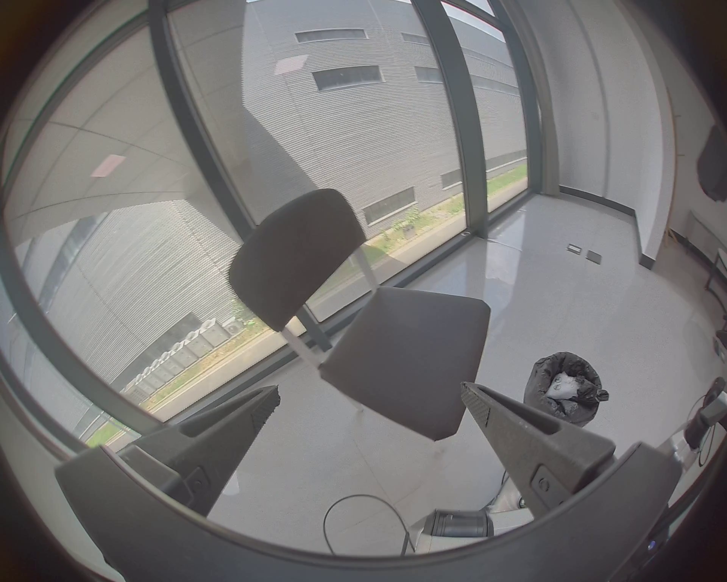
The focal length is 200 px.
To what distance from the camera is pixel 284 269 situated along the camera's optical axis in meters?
0.40

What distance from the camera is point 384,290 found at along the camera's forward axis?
0.65 metres

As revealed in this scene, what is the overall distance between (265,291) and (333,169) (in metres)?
0.70

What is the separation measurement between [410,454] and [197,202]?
1.21 m

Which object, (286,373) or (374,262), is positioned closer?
(286,373)

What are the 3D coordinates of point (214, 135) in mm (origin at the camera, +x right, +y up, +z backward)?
(-539, 565, -479)

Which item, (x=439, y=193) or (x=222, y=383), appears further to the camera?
(x=439, y=193)

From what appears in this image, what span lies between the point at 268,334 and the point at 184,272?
512 mm

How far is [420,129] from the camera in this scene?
2.963 feet

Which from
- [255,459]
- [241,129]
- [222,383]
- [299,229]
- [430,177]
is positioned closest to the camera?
[299,229]

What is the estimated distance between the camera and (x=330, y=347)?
1062 mm

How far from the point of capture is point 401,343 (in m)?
0.47

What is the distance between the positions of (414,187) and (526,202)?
167.1cm

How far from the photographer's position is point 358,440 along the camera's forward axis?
2.156ft

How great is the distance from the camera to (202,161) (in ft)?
1.53

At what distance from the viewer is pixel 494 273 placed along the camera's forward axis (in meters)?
1.10

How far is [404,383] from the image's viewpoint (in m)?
0.39

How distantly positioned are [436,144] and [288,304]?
126.6 centimetres

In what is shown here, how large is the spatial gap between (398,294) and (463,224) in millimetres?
1199

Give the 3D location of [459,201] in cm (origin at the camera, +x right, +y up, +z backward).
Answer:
(71.5, 66.9, -128.6)

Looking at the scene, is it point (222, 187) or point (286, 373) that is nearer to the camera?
point (222, 187)

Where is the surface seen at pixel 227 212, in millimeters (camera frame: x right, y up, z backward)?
(-484, 282, -589)

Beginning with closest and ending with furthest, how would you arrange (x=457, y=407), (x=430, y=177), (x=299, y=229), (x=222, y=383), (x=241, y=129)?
1. (x=457, y=407)
2. (x=299, y=229)
3. (x=241, y=129)
4. (x=222, y=383)
5. (x=430, y=177)
